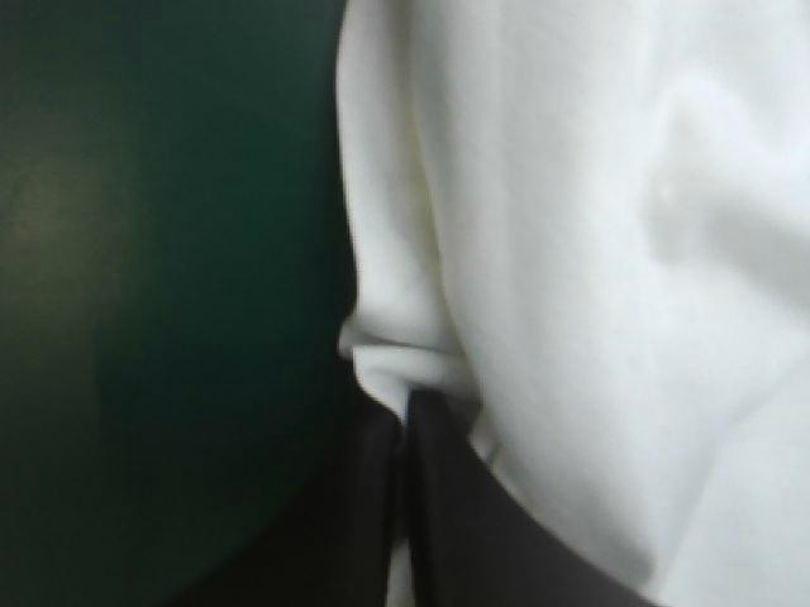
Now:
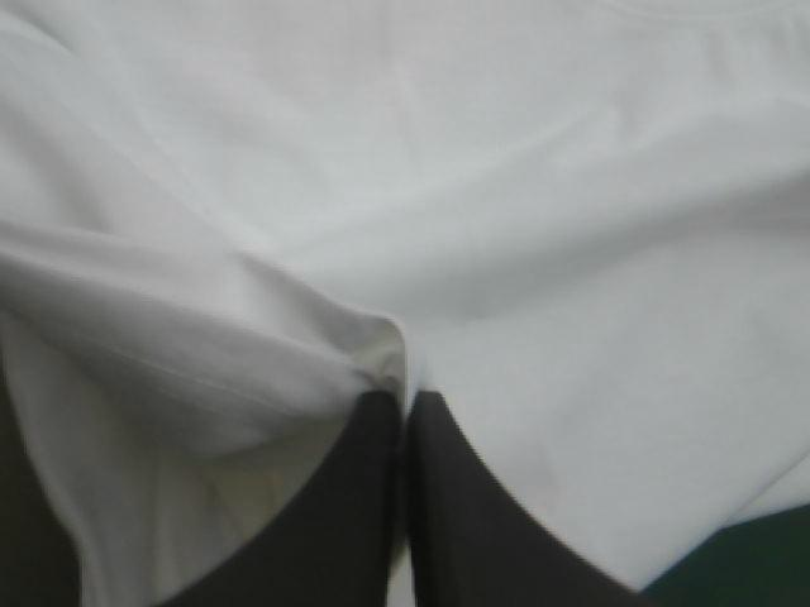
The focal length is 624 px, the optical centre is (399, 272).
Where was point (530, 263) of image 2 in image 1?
out of view
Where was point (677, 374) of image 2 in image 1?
out of view
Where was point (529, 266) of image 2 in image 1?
out of view
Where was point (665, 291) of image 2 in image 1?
out of view
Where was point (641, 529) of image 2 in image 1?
out of view
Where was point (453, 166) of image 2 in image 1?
out of view
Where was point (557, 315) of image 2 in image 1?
out of view
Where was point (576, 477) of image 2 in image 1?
out of view
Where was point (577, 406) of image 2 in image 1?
out of view
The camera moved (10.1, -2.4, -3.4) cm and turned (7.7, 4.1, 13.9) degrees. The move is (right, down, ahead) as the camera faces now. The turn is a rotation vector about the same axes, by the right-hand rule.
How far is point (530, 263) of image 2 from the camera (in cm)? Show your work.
Match in image 1: out of view, so can't triangulate
Depth by eye ≈ 18.9 cm
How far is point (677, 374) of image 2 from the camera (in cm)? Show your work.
Match in image 1: out of view, so can't triangulate
Depth by eye ≈ 20.4 cm
